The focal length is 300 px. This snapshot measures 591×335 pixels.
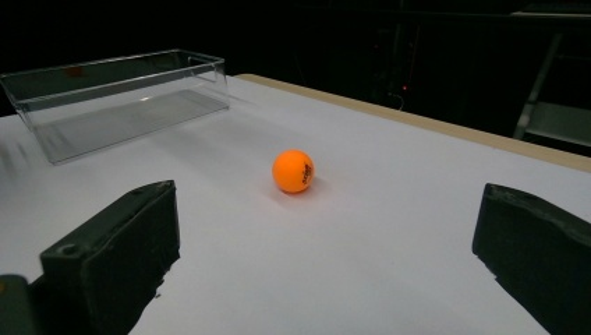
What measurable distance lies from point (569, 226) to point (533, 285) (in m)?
0.017

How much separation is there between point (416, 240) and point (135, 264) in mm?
216

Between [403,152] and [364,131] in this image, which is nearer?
[403,152]

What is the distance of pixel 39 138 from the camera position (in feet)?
1.109

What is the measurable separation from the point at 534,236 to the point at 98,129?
1.415 ft

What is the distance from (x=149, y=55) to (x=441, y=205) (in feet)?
1.559

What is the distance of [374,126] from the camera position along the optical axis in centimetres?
42.4

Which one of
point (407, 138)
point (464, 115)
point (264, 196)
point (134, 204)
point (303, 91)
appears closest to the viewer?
point (134, 204)

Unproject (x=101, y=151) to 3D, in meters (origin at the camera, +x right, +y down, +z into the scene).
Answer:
(-0.243, -0.020, 0.378)

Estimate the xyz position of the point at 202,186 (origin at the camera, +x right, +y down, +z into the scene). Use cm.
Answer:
(-9.3, 1.9, 30.7)

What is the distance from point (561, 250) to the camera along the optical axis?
2.65 inches

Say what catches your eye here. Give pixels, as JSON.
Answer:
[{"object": "clear box", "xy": [119, 98]}]

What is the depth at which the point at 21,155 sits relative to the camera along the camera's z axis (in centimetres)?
37.3

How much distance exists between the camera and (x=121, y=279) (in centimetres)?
6.1

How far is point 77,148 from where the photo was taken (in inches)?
14.53

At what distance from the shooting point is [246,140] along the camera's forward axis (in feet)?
1.297

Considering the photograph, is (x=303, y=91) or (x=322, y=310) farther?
(x=303, y=91)

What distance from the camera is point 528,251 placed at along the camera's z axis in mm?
75
